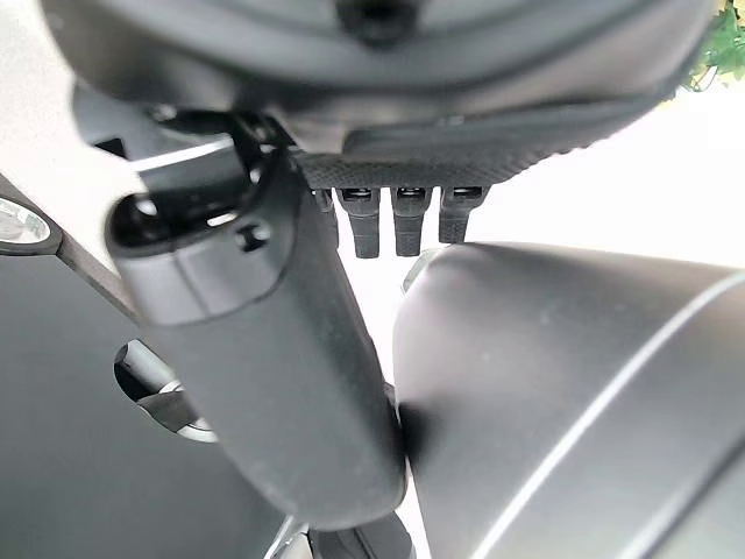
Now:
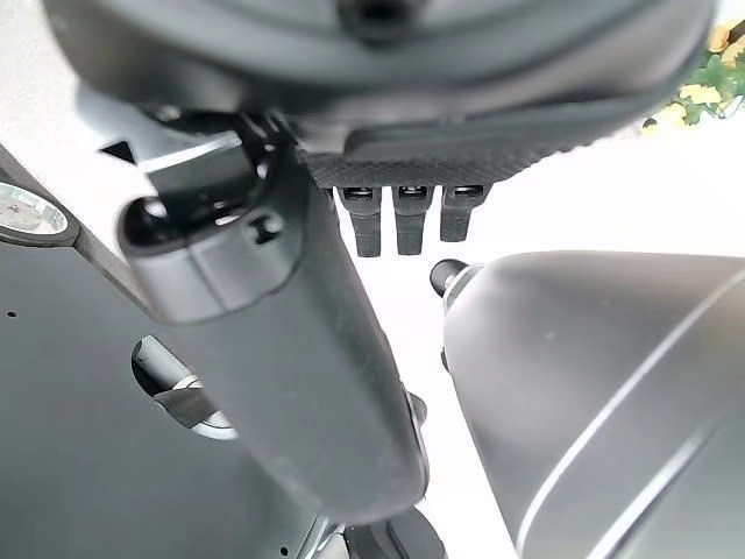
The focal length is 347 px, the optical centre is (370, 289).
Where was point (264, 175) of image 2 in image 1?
moved
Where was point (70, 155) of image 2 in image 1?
[49, 163]
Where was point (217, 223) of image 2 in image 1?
moved
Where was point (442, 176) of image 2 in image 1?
on the gripper
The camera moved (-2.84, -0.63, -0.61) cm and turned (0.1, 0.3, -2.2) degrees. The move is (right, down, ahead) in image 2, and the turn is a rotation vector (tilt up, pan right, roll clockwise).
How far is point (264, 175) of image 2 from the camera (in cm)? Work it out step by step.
Match in image 1: it moved, so can't triangulate
Depth by eye ≈ 6.0 cm
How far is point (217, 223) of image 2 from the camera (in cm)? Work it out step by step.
Match in image 1: it moved, so can't triangulate
Depth by eye ≈ 6.1 cm
